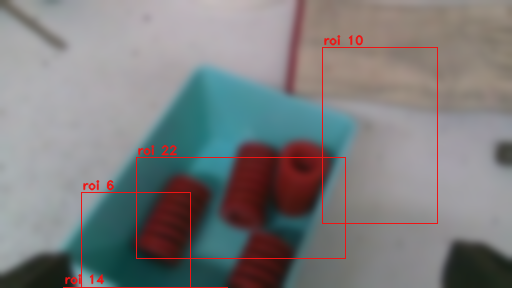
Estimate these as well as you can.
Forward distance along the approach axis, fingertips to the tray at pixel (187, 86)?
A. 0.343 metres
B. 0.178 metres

B. 0.178 metres

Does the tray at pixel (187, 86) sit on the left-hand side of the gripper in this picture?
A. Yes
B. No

A. Yes

